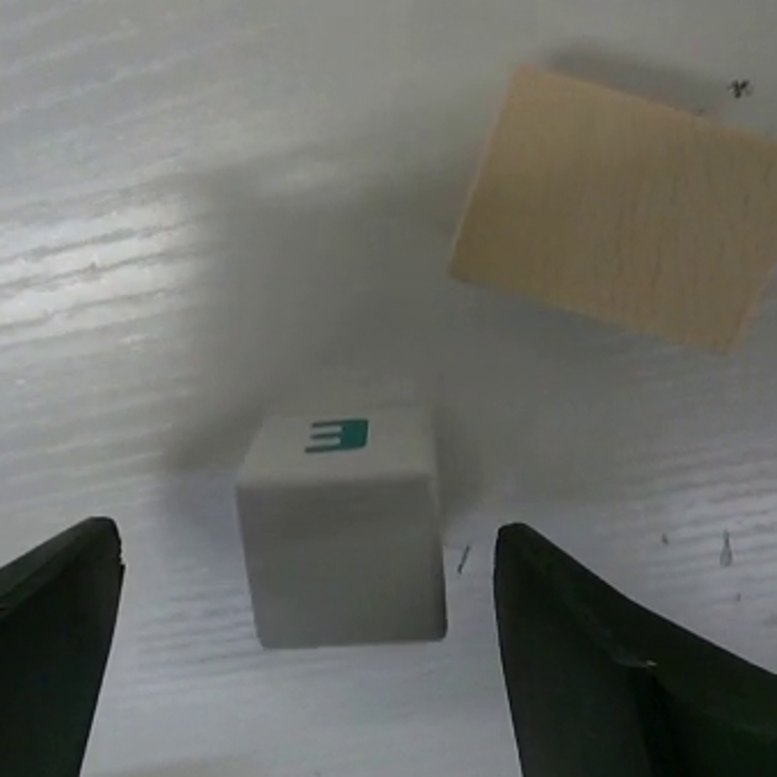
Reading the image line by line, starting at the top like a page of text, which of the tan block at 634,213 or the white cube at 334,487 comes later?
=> The white cube
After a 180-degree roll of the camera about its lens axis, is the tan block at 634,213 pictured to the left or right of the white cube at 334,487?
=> Left
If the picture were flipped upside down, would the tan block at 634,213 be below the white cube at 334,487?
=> Yes
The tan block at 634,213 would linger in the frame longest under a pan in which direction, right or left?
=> Right
